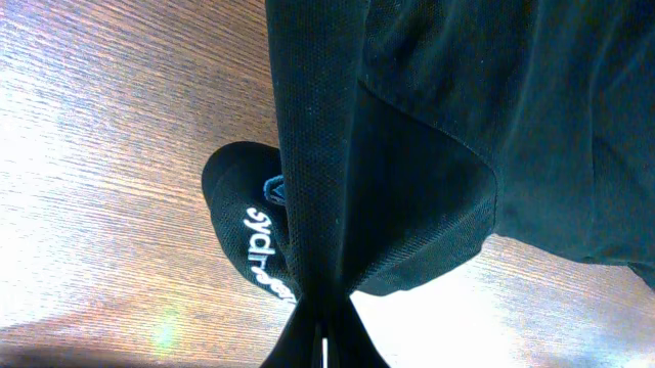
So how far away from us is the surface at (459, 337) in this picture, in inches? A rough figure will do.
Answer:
11
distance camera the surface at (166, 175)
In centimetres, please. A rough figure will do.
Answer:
16
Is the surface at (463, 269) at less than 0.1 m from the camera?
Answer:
no
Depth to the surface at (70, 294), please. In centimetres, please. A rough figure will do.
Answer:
18
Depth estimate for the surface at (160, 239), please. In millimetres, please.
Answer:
172
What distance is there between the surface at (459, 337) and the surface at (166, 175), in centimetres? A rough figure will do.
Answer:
26
